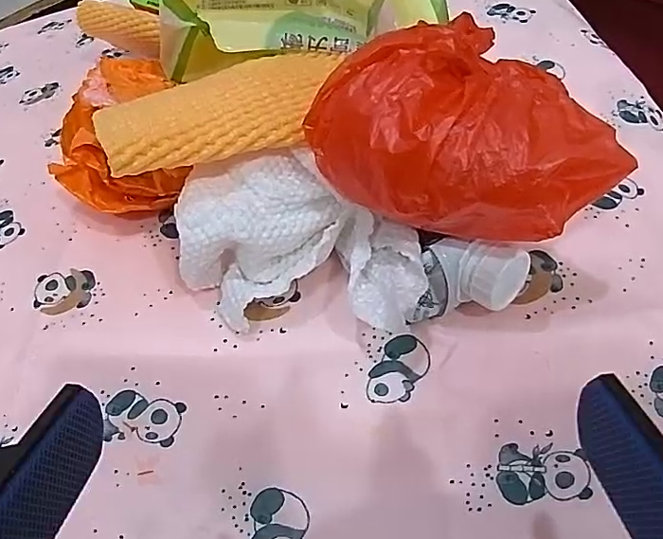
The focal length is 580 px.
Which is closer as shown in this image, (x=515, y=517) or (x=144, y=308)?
(x=515, y=517)

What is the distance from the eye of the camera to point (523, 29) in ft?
1.256

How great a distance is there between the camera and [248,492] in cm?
19.9

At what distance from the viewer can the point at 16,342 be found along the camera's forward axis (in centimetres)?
25.4

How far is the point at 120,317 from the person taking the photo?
0.258 meters

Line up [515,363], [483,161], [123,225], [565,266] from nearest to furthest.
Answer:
[483,161]
[515,363]
[565,266]
[123,225]

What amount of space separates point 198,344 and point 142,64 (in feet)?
0.577

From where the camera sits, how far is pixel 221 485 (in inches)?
7.94

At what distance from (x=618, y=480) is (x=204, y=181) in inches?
7.64

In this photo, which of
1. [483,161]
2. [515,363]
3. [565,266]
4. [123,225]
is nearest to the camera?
[483,161]

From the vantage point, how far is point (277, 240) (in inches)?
9.17

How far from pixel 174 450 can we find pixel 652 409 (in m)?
0.185

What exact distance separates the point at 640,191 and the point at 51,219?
12.78 inches

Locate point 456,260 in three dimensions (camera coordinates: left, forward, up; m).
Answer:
(-0.049, 0.223, 0.003)

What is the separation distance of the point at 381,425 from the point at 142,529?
0.097m

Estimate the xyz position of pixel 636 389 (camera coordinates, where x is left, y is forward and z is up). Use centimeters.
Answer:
(-12.0, 20.6, -5.0)

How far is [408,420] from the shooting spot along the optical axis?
215mm

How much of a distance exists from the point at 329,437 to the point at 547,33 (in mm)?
323

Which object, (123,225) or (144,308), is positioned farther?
(123,225)

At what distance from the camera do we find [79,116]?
0.291 meters

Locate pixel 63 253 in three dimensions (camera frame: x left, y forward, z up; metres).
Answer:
(0.143, 0.289, 0.006)

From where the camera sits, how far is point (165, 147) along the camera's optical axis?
21.3 cm

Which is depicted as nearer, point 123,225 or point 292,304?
point 292,304
